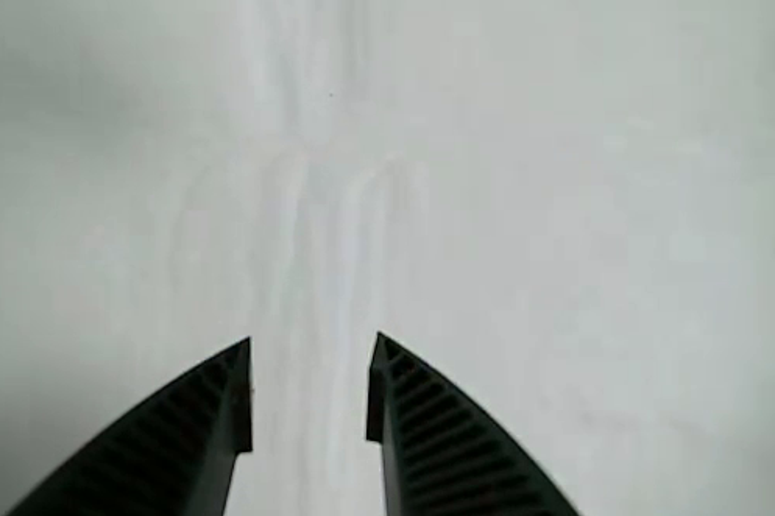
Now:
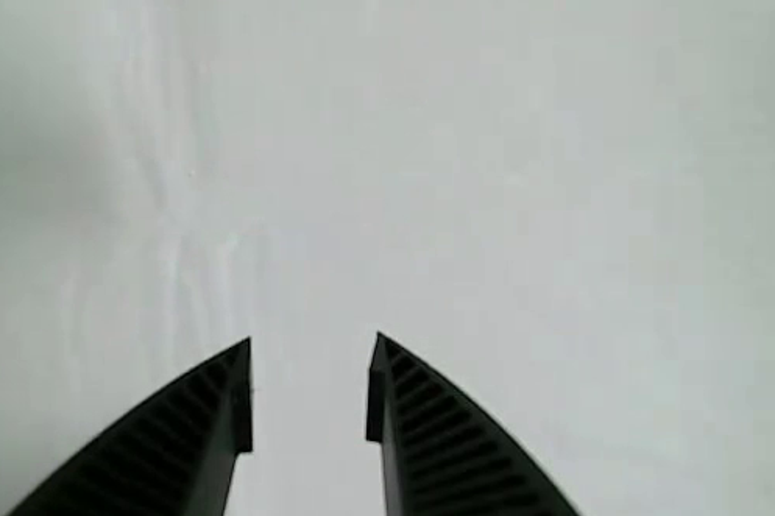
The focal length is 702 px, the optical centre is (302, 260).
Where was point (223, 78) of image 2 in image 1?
out of view
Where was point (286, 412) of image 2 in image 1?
hidden
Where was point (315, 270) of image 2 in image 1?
[460, 217]
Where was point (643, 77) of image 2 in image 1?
out of view
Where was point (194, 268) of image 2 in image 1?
[319, 200]
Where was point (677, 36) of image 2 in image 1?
out of view
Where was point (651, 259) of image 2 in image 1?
out of view
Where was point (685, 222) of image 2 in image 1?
out of view
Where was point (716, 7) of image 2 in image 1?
out of view
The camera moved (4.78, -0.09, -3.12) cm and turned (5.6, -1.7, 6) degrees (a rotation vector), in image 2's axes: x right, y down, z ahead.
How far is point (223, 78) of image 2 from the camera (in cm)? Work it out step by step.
Match in image 1: out of view, so can't triangulate
Depth ~ 23.3 cm
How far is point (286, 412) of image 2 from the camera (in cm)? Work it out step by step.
Match in image 1: hidden, so can't triangulate
Depth ~ 24.7 cm
